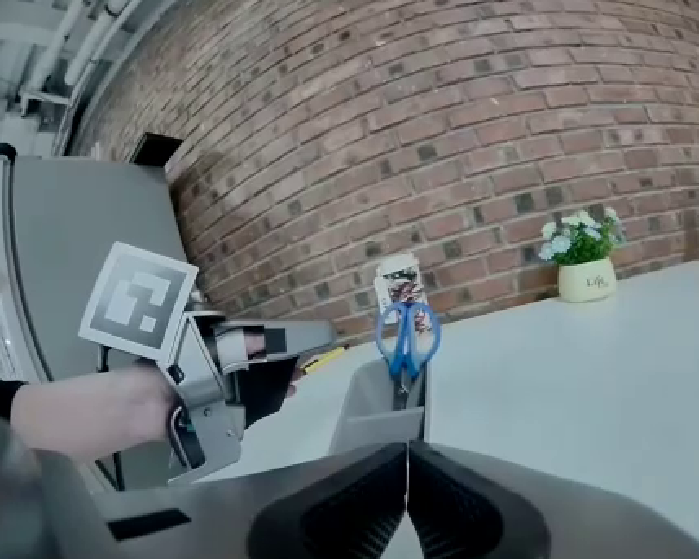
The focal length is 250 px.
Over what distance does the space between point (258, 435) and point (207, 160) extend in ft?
2.664

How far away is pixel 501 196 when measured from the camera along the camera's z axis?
1.574ft

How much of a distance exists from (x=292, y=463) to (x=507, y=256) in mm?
574

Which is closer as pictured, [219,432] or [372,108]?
[219,432]

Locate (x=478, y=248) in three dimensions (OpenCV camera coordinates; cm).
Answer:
(28.9, -7.9, 51.6)

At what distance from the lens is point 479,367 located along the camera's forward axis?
1.029 feet

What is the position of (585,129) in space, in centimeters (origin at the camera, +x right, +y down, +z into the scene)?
(50.8, -38.1, 37.4)

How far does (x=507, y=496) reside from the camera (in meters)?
0.043

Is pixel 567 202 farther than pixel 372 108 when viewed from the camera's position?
No

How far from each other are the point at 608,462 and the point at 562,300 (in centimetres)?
41.8

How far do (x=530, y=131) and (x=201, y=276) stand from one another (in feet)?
3.453

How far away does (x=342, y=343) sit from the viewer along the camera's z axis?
0.690m

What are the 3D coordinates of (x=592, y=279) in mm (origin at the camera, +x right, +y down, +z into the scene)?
(459, -19, 334)

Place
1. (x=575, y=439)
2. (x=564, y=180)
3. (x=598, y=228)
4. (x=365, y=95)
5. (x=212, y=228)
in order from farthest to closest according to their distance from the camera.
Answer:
(x=212, y=228) → (x=365, y=95) → (x=564, y=180) → (x=598, y=228) → (x=575, y=439)

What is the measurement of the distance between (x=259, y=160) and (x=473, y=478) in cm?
80.6

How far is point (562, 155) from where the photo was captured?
0.408m

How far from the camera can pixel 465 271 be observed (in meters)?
0.534

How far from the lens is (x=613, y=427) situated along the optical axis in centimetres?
11.2

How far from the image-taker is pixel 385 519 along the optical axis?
71 millimetres

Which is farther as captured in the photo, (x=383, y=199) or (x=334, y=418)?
(x=383, y=199)

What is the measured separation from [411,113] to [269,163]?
39.2 cm

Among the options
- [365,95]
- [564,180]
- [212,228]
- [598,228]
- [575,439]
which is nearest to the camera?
[575,439]

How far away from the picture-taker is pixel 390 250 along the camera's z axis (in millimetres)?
597
